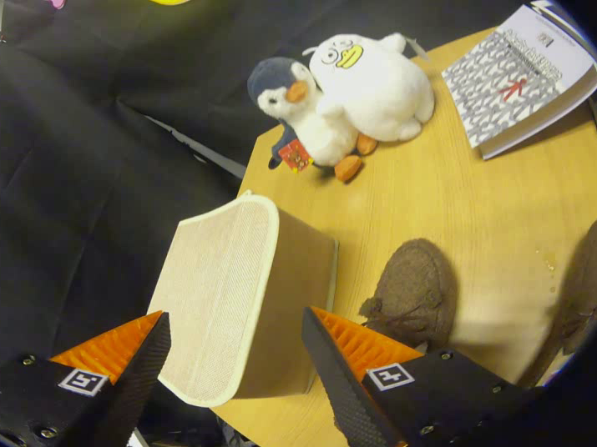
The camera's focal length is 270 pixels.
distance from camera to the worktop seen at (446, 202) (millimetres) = 309
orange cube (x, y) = Not in frame.
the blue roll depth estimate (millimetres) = Not in frame.
